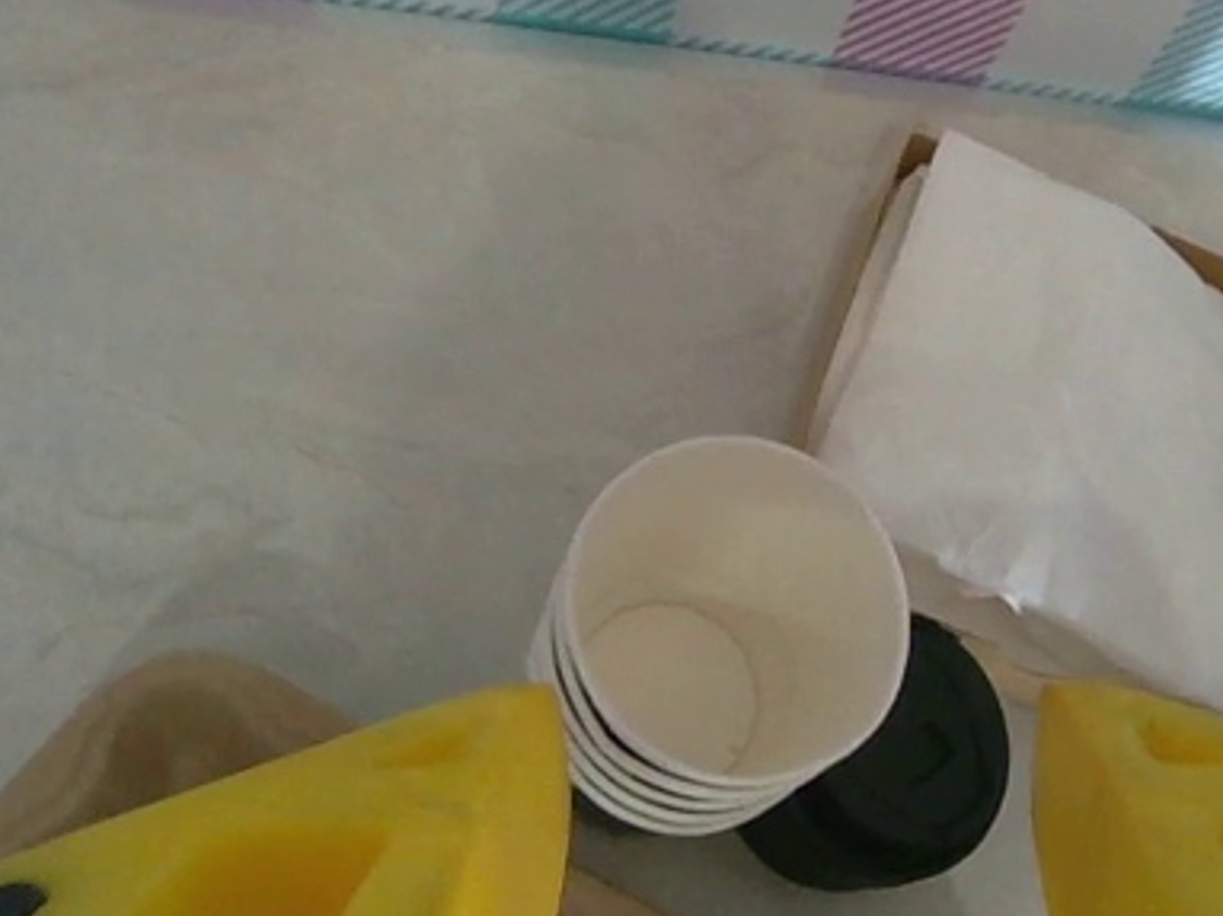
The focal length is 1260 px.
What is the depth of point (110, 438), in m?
0.462
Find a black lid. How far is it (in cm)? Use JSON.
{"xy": [905, 764], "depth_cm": 41.0}
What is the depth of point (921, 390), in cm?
51.6
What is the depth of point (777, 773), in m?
0.295
